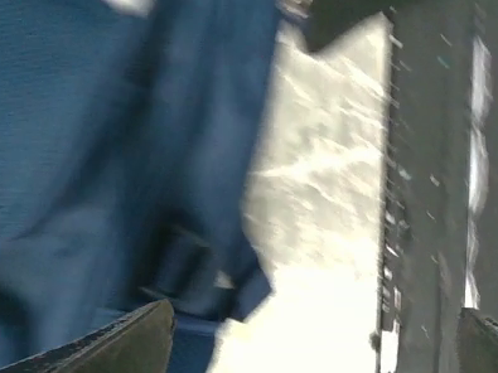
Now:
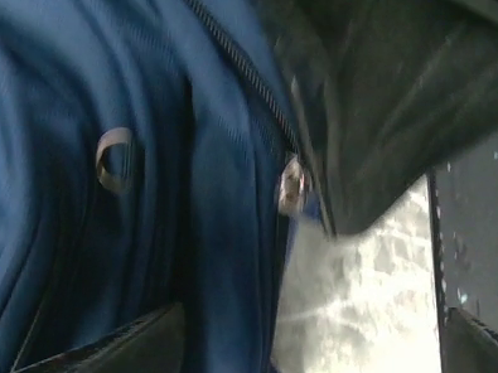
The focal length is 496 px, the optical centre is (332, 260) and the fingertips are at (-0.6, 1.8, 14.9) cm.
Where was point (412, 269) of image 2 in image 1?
[366, 145]
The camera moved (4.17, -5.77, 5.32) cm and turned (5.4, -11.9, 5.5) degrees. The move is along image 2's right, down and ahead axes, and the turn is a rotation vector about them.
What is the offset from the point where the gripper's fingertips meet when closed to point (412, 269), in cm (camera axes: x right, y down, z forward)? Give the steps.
In image 1: (366, 145)
Lens distortion: small
Corrected for the turn = (366, 145) rotated by (-5.4, 11.9, -5.5) degrees = (462, 183)
Disparity in y = 183 - 269 = -86 px
Pixels from centre = 183 - 260 = -77 px
Depth = (focal length · move down - pixels from centre · move ahead) / disparity = (496 · (-5.77) - (-77) · 5.32) / (-86) = (-2861.92 - (-409.64)) / (-86) = -2452.28 / (-86) = 28.5 cm
Right of the camera = (x - centre x) · depth / focal length = (412 - 332) · 28.5 / 496 = 4.6 cm
Down from the camera = (y - centre y) · depth / focal length = (269 - 260) · 28.5 / 496 = 0.5 cm
From the fingertips = (right, down, depth) - fingertips = (4.6, 0.5, 28.5) - (-0.6, 1.8, 14.9) = (5.2, -1.3, 13.6) cm
Is that point where the fingertips would close? no
